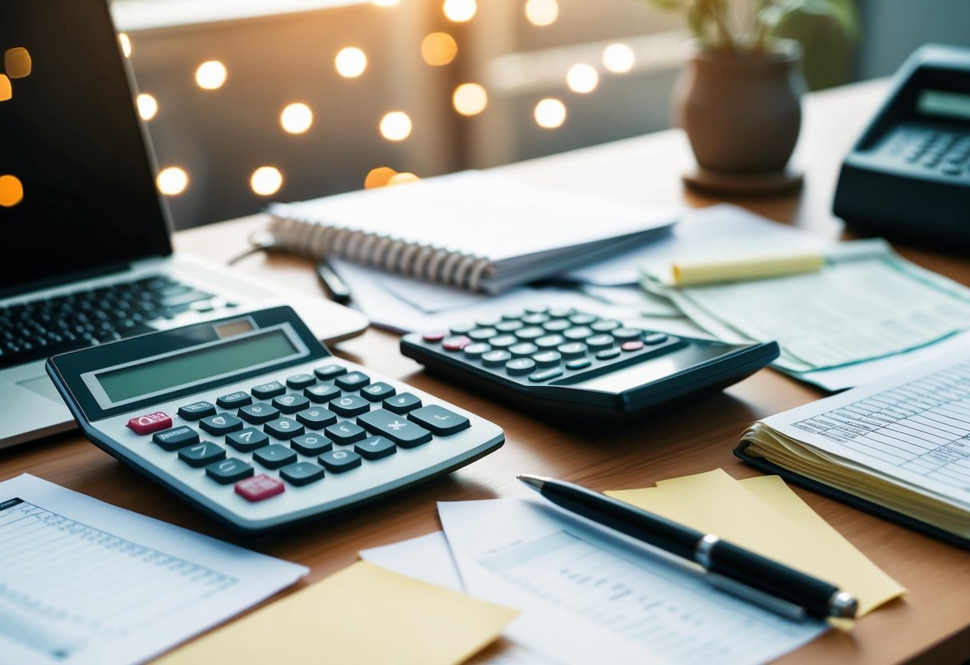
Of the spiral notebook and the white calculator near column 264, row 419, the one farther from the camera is the spiral notebook.
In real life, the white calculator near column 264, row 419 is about 18.0 cm long.
